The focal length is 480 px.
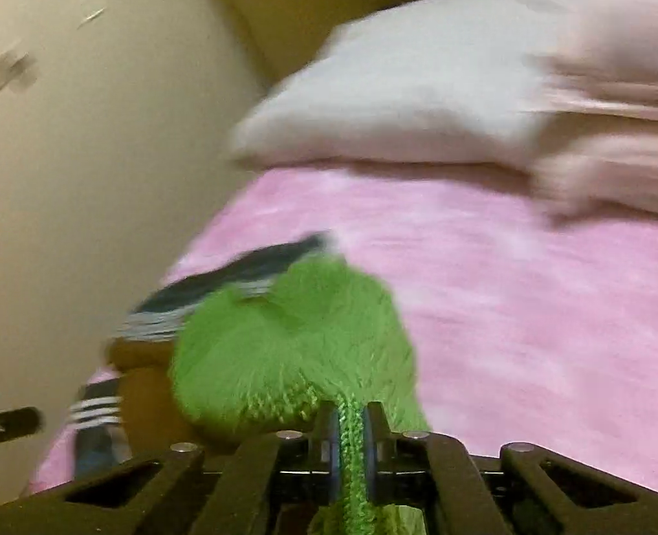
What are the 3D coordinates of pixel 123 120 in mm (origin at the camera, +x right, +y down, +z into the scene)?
(-696, -503, 1468)

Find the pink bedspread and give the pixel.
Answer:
(609, 335)

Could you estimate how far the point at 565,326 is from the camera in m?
0.493

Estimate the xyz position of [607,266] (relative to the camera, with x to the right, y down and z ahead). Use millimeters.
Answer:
(338, -5, 516)

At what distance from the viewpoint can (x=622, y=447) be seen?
1.240 ft

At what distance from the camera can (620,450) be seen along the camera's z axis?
1.238 feet

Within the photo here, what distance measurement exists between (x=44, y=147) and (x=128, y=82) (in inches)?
13.91

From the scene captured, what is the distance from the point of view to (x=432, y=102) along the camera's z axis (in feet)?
2.243

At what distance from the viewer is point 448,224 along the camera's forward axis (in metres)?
0.671

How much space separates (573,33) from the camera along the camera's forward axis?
49.1 centimetres

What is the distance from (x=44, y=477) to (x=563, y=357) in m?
0.726

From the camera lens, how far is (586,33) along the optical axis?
0.473 meters

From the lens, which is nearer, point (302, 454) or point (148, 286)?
point (302, 454)

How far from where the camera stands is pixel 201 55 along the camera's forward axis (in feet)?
5.267

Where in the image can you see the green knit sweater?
(286,341)

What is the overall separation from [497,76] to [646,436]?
541 millimetres

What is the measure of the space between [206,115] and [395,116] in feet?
3.816

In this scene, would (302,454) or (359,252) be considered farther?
(359,252)

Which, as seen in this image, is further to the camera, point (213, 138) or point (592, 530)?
point (213, 138)
